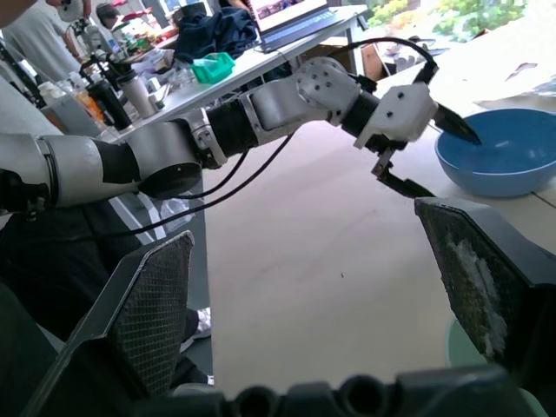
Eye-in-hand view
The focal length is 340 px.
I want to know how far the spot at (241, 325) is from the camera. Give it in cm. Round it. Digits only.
37

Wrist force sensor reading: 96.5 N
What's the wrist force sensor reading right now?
The wrist force sensor reads 96.5 N.

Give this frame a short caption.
Robot arm over a cluttered lab workspace

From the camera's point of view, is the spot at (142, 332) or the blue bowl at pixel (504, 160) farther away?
blue bowl at pixel (504, 160)

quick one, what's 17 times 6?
102

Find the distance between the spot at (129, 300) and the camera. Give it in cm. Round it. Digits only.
7

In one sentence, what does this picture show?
It shows a wrist-camera view past two dark gripper fingers, with another robot arm extending over a light table near a blue bowl.

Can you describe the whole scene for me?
A white and black robot arm reaches across a pale tabletop toward a blue bowl on the right. Two dark gripper fingers with textured pads frame the lower part of the view. Behind the arm there's a cluttered bench with a laptop, bottles and other items, and people are partly visible at the upper left and top.

